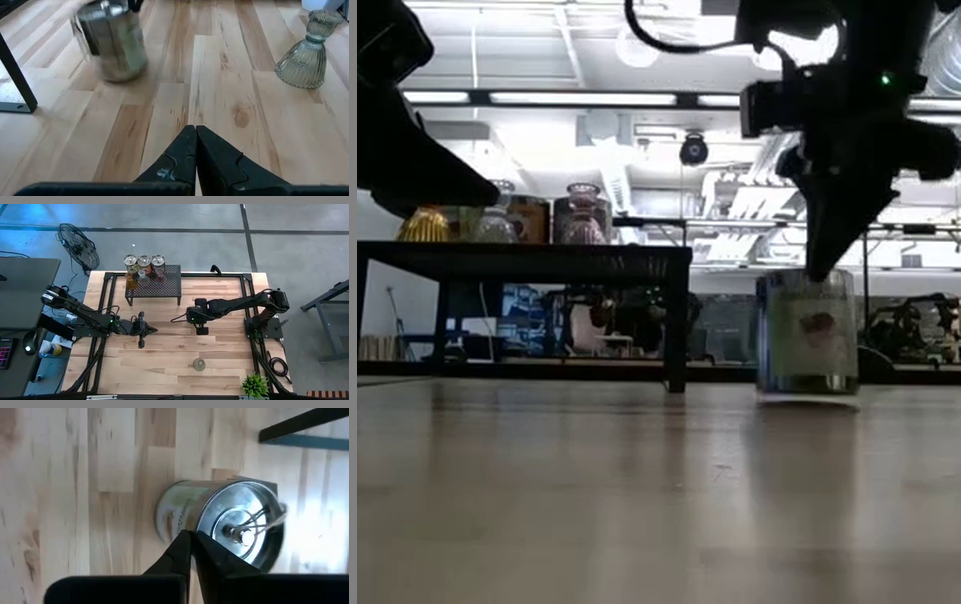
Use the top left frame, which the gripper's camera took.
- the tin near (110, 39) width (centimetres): 8.5
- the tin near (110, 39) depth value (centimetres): 28.6
